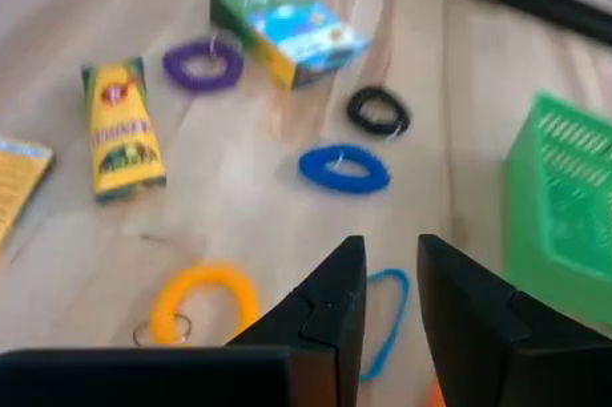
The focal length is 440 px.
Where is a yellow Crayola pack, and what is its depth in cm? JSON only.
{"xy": [129, 170], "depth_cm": 22.0}
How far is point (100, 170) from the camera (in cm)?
22.0
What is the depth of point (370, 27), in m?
0.41
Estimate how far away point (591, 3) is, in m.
0.60
